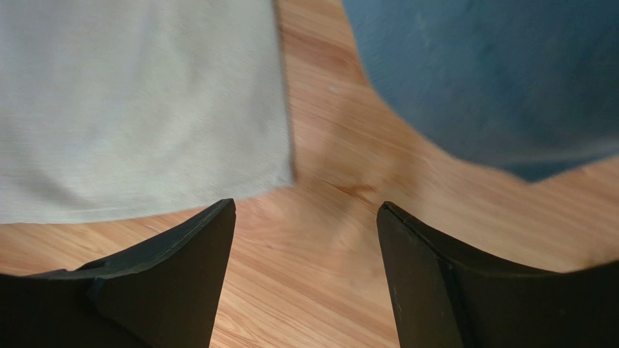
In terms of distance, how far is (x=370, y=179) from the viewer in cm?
18.2

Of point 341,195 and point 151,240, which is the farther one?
point 341,195

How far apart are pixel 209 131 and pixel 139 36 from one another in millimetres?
72

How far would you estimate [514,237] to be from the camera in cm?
17.3

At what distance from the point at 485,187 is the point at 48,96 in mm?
283

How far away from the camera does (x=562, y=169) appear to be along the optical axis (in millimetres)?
162

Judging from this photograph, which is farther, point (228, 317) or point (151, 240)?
point (228, 317)

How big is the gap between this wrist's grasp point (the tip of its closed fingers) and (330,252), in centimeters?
5.9

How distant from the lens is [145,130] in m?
0.202

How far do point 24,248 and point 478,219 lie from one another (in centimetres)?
32.7

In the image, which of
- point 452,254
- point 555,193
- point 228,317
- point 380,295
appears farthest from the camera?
point 228,317

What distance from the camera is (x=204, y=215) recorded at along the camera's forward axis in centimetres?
12.4

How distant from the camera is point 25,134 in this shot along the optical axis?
0.721ft

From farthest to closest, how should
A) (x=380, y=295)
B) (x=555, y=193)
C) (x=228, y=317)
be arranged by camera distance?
(x=228, y=317), (x=380, y=295), (x=555, y=193)

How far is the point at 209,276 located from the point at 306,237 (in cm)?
9.0

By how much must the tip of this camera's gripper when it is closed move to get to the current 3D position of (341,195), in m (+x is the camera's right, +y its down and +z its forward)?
(0.022, -0.004, 0.037)

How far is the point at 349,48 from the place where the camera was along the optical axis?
0.169m

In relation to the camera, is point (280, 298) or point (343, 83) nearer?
point (343, 83)

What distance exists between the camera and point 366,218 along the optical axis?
0.187 metres

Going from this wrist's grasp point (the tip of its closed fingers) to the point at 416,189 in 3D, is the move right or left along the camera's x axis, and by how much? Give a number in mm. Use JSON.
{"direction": "right", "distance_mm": 64}

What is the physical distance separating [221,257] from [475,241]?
14.1 cm

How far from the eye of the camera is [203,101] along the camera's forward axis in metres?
0.191

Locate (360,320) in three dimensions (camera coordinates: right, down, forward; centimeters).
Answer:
(3.6, 9.6, 20.1)

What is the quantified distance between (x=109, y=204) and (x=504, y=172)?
0.253 m

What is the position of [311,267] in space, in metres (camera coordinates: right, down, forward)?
(0.004, 0.061, 0.200)

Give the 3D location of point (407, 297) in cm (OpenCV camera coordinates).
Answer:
(3.4, 4.2, 10.4)

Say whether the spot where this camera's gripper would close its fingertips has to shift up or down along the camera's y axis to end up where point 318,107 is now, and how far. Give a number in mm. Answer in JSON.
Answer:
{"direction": "up", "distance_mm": 55}
